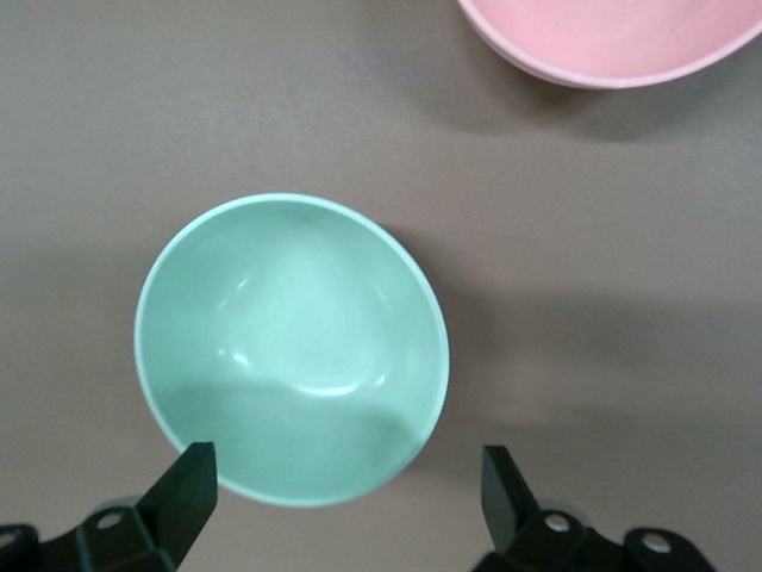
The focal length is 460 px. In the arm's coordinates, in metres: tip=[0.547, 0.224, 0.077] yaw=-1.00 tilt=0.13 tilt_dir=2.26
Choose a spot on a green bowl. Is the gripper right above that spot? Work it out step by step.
Green bowl: at (292, 336)
Where the gripper would land: (377, 393)
Error right in the picture ≈ -0.046 m
Error up in the picture ≈ 0.025 m
Picture right, in the arm's axes = (cos(yaw), sin(yaw)) = (cos(-1.00), sin(-1.00)) = (0.540, -0.841)
Picture up, in the arm's axes = (-sin(yaw), cos(yaw)) = (0.841, 0.540)
Move = error right * picture right + error up * picture up = -0.046 * (0.540, -0.841) + 0.025 * (0.841, 0.540) = (-0.004, 0.052) m
New position = tip + move = (0.547, 0.224) + (-0.004, 0.052) = (0.543, 0.276) m
Length of the move = sqrt((-0.004)^2 + 0.052^2) = 0.052 m
Lined up (within 0.02 m)? 0.052 >= 0.02, so no
